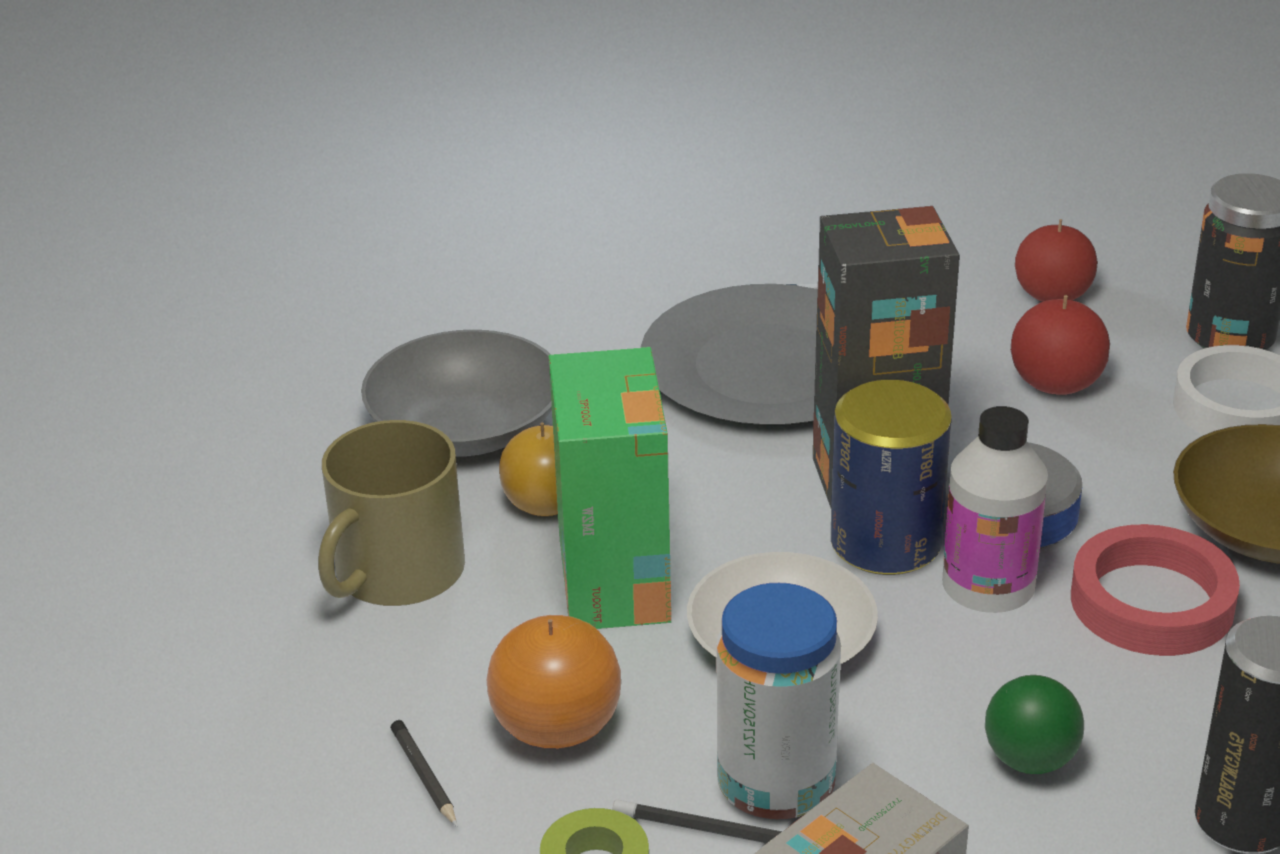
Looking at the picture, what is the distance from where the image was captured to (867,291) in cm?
129.2

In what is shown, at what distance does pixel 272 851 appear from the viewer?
1.15 meters

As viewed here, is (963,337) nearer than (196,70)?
Yes

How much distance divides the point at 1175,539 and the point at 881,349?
0.23 meters

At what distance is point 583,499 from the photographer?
123.8 centimetres

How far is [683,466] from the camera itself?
4.727ft

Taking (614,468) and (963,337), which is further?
(963,337)

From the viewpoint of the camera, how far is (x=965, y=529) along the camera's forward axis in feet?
4.19

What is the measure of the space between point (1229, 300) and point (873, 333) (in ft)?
1.14

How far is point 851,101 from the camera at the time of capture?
6.265ft

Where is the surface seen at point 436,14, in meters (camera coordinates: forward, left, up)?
(2.097, 0.209, 0.425)

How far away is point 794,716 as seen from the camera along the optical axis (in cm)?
110.7

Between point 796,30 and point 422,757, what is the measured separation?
107.2 cm

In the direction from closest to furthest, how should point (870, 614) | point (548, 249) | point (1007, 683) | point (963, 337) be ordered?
1. point (1007, 683)
2. point (870, 614)
3. point (963, 337)
4. point (548, 249)

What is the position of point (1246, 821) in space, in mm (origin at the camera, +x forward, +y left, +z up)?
(1112, -331, -215)

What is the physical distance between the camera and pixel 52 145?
1.87 meters

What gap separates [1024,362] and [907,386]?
7.56 inches
